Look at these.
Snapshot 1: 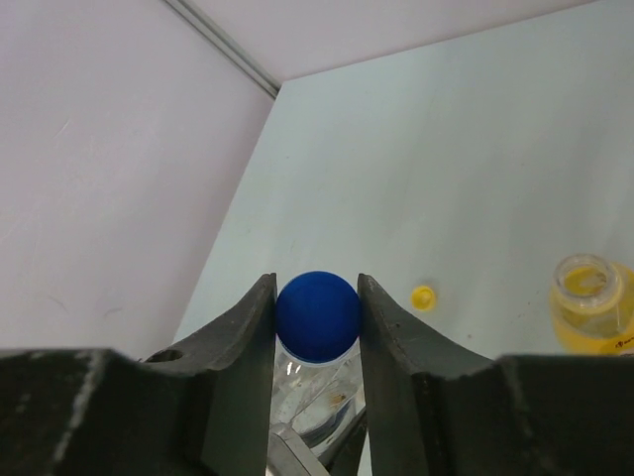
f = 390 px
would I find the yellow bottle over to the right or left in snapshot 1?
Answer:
Right
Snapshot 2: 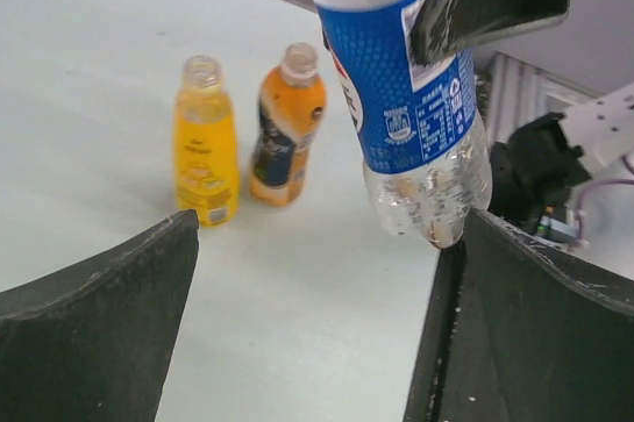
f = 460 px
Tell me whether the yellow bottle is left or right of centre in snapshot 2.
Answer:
Left
